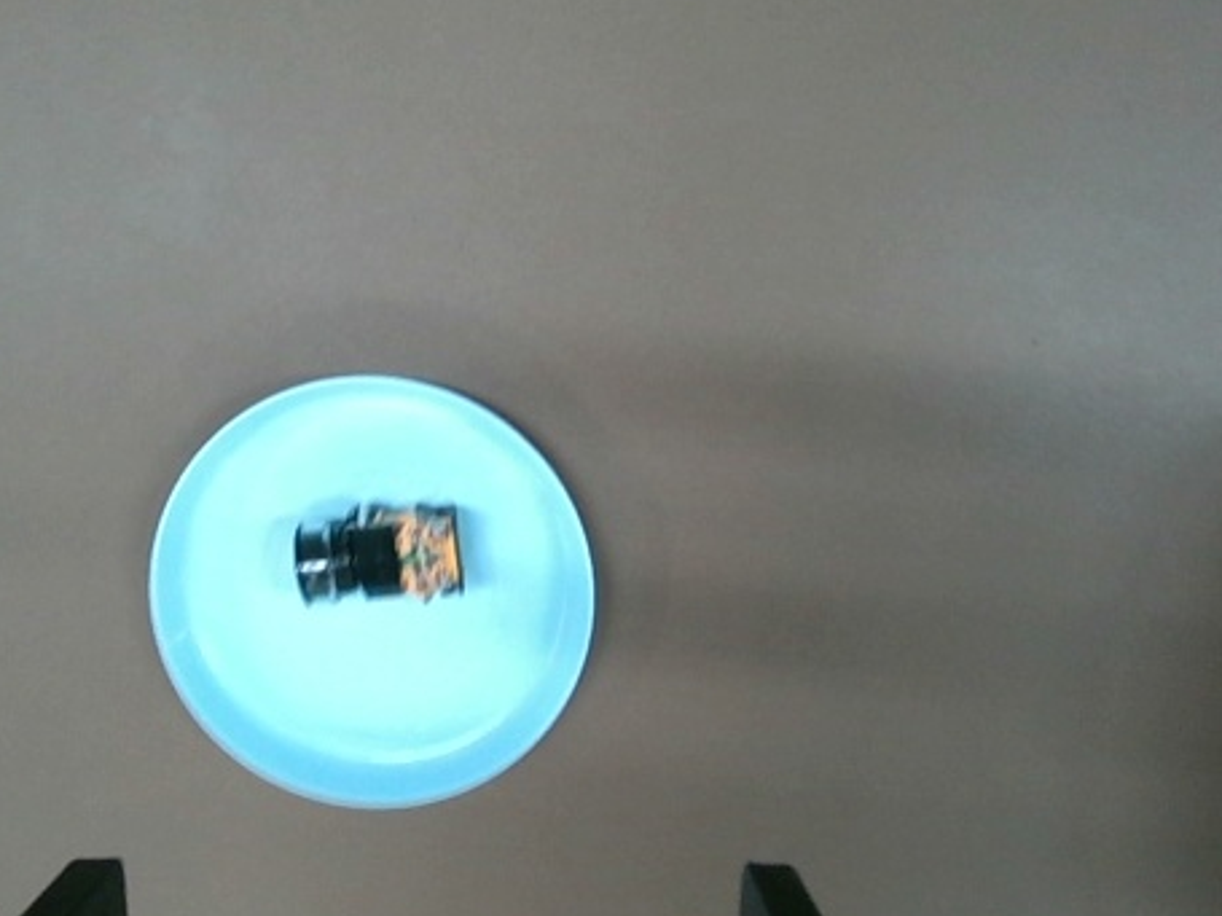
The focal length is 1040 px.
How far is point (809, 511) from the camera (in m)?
0.44
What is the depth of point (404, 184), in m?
0.42
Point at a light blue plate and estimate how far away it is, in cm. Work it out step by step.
Location: (398, 702)
Edge pixels: (151, 592), (592, 592)
Size in pixels = 592 − 151 = 441 px
Physical size ≈ 18.6 cm
Distance = focal length × physical size / size in pixels = 1040 × 18.6 / 441 = 43.9 cm
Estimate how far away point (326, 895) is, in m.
0.49
